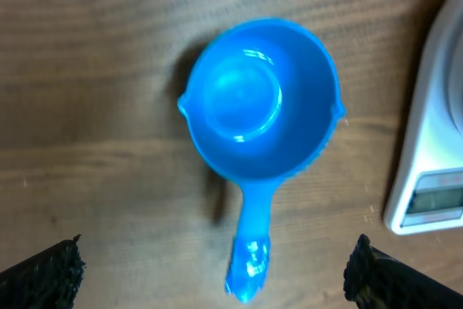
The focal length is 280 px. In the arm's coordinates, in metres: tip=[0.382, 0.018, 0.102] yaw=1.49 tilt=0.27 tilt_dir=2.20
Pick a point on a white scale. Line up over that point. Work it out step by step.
White scale: pixel (442, 199)
Going straight down, the gripper lands at: (186, 161)
Gap right in the picture ≈ 0.217 m
Gap up in the picture ≈ -0.042 m
Picture right, in the arm's axes = (cos(yaw), sin(yaw)) = (cos(1.49), sin(1.49)) = (0.081, 0.997)
Picture up, in the arm's axes = (-sin(yaw), cos(yaw)) = (-0.997, 0.081)
Move = gap right * picture right + gap up * picture up = 0.217 * (0.081, 0.997) + (-0.042) * (-0.997, 0.081) = (0.059, 0.213) m
New position = tip + move = (0.382, 0.018) + (0.059, 0.213) = (0.441, 0.231) m
Length of the move = sqrt(0.059^2 + 0.213^2) = 0.221 m
Lined up before moving (within 0.02 m)? 0.221 >= 0.02, so no
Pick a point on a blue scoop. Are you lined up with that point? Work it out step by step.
Blue scoop: pixel (259, 104)
Going straight down, the gripper lands at: (186, 161)
Gap right in the picture ≈ 0.051 m
Gap up in the picture ≈ 0.039 m
Picture right, in the arm's axes = (cos(yaw), sin(yaw)) = (cos(1.49), sin(1.49)) = (0.081, 0.997)
Picture up, in the arm's axes = (-sin(yaw), cos(yaw)) = (-0.997, 0.081)
Move = gap right * picture right + gap up * picture up = 0.051 * (0.081, 0.997) + 0.039 * (-0.997, 0.081) = (-0.035, 0.054) m
New position = tip + move = (0.382, 0.018) + (-0.035, 0.054) = (0.347, 0.072) m
Length of the move = sqrt((-0.035)^2 + 0.054^2) = 0.064 m
Lined up (within 0.02 m)? 0.064 >= 0.02, so no
